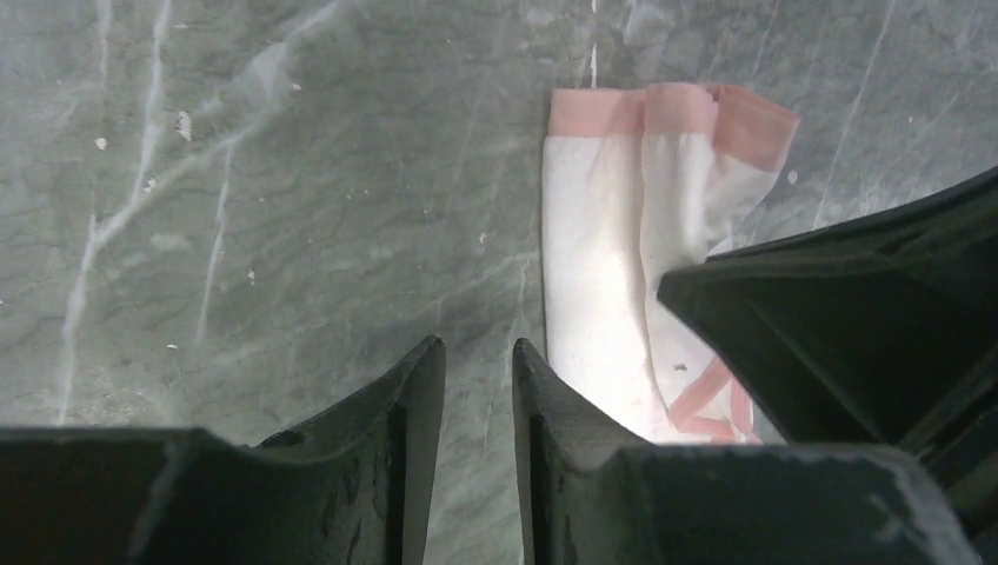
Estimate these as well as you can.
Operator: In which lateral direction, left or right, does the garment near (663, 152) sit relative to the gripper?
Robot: Right
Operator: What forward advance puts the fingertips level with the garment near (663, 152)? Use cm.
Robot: Approx. 6.9 centimetres
